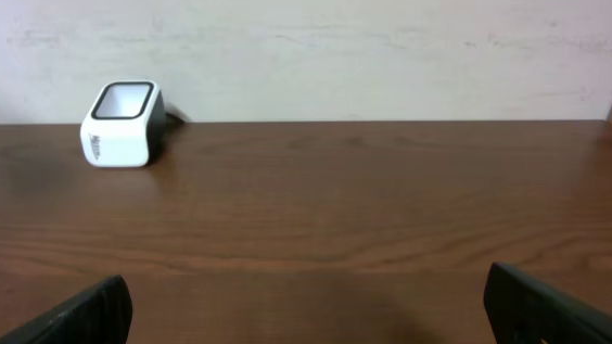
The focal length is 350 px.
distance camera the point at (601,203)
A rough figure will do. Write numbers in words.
forty centimetres
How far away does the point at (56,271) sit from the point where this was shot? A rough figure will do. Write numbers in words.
thirty-one centimetres
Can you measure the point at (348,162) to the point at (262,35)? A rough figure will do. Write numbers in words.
twenty-four centimetres
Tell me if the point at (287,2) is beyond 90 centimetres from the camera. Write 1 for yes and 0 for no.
0
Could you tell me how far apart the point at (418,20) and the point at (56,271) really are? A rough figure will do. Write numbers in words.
fifty-five centimetres
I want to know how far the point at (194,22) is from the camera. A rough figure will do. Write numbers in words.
fifty-two centimetres
